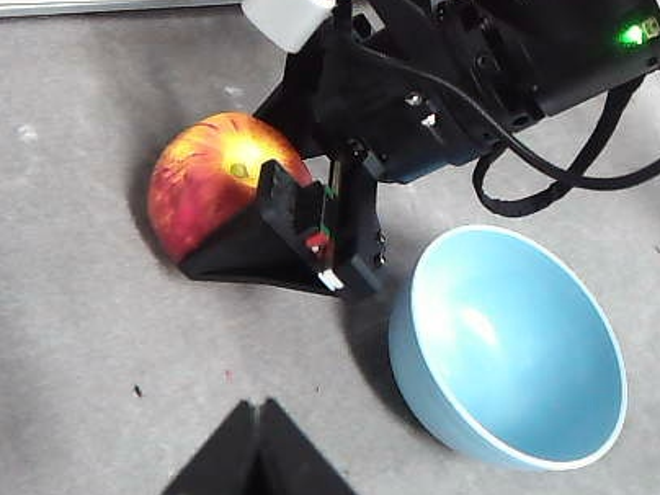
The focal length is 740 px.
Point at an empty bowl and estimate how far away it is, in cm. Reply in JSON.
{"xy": [508, 347], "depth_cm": 40.4}
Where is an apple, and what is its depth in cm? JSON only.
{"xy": [214, 167], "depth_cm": 31.7}
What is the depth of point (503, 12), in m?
0.260
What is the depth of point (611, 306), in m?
0.479
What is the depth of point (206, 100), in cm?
42.1
